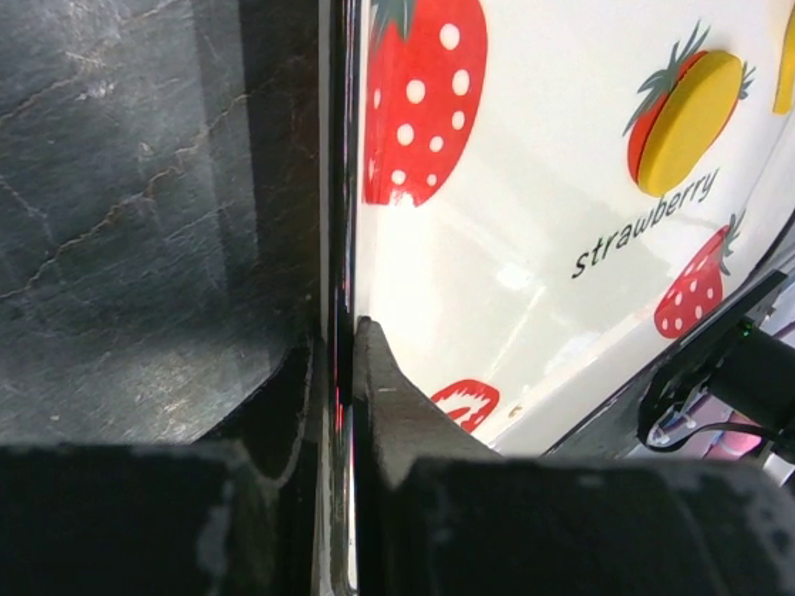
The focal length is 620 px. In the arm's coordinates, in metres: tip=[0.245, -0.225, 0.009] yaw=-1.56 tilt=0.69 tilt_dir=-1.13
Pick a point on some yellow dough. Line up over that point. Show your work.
Yellow dough: pixel (700, 104)
Where the gripper would land: (328, 322)
Error right in the picture ≈ 0.151 m
Error up in the picture ≈ 0.023 m
Picture right, in the arm's axes = (cos(yaw), sin(yaw)) = (cos(-1.56), sin(-1.56)) = (0.011, -1.000)
Picture up, in the arm's axes = (-sin(yaw), cos(yaw)) = (1.000, 0.011)
Move = error right × picture right + error up × picture up = 0.151 × (0.011, -1.000) + 0.023 × (1.000, 0.011) = (0.025, -0.151) m
Goal = tip + move = (0.245, -0.225) + (0.025, -0.151) = (0.270, -0.376) m
Length of the move = √(0.025² + (-0.151)²) = 0.153 m
Lined up to begin with (within 0.02 m)? 0.153 ≥ 0.02, so no
